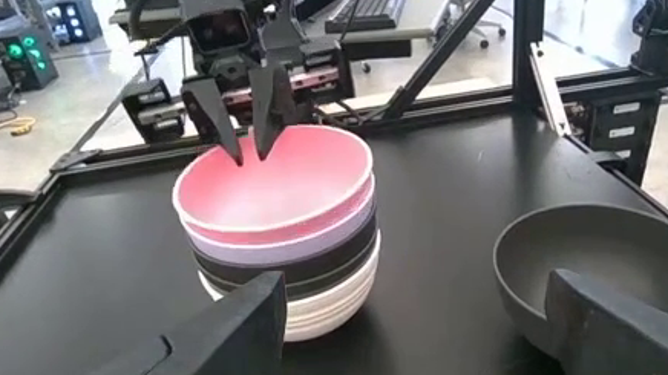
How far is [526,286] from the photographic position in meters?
0.390

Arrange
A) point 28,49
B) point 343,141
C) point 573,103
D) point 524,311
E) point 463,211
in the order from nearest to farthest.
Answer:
point 524,311 < point 343,141 < point 463,211 < point 573,103 < point 28,49

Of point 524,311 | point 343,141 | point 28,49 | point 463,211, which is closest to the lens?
point 524,311

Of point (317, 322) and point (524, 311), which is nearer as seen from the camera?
point (524, 311)

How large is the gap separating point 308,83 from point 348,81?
0.037 metres

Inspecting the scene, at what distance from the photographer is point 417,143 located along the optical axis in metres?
0.719

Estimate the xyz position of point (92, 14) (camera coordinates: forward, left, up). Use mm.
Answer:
(5713, 2626, 1889)

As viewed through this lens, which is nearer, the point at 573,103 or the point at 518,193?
the point at 518,193

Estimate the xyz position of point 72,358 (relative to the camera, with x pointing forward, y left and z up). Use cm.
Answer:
(44.2, 22.7, -15.0)

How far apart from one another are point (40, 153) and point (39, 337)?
333.9 cm

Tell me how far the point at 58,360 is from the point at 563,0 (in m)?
5.003

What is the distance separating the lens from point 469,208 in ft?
1.804

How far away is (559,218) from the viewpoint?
396 millimetres

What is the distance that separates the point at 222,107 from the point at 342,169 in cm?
10.5

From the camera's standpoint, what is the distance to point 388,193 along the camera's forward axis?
608 millimetres

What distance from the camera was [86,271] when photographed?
55.6 cm

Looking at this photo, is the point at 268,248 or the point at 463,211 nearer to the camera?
the point at 268,248

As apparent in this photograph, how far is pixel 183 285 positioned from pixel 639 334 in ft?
1.600

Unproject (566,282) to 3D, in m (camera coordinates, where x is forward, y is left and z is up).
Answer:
(0.095, -0.047, -0.019)

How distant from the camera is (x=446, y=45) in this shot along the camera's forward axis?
74.0cm

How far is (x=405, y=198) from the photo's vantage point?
1.938 ft

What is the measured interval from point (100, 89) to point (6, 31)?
3.051 ft

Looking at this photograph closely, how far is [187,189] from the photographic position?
1.236 feet
